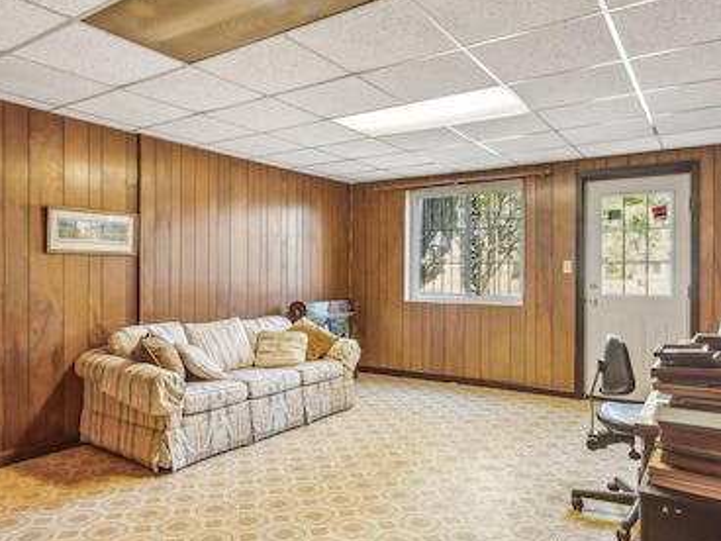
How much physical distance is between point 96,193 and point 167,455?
6.85 ft

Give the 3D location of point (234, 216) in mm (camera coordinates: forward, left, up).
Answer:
(5384, 1269, 530)

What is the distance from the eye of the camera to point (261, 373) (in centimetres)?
432

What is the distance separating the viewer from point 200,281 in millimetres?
5011

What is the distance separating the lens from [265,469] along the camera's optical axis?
3.53m

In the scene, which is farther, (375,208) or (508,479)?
(375,208)

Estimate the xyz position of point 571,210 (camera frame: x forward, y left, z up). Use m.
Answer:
(5.67, -2.09, 0.59)

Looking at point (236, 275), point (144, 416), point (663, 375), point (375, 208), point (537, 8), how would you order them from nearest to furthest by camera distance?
point (663, 375) < point (537, 8) < point (144, 416) < point (236, 275) < point (375, 208)

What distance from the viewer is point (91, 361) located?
3841 millimetres

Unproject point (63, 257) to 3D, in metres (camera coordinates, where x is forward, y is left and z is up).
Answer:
(3.92, 2.19, 0.09)

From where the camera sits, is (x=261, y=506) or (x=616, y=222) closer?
(x=261, y=506)

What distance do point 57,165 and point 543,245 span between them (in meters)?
4.56

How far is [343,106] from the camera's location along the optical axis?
3.74 meters

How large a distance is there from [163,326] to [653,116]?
13.3ft

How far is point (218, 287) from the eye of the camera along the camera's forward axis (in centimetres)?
520

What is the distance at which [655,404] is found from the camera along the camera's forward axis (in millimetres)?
2065

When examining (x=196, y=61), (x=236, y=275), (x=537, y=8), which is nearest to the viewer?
(x=537, y=8)

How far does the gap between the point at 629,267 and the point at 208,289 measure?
13.3ft

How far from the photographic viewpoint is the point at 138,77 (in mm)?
3129

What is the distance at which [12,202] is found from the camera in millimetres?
3620

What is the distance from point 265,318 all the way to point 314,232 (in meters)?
1.44

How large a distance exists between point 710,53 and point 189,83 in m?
2.81

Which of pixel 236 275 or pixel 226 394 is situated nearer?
pixel 226 394
